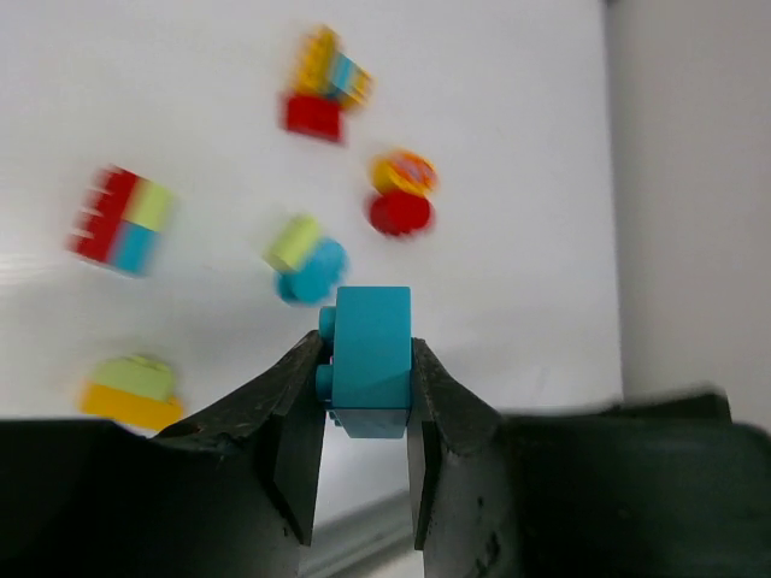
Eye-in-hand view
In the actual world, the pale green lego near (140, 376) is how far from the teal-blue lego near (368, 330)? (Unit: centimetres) 25.3 centimetres
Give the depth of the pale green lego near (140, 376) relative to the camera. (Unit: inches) 12.5 inches
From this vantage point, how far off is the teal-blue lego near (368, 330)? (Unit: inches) 5.0 inches
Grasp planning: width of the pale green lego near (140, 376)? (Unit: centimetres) 2.5 centimetres
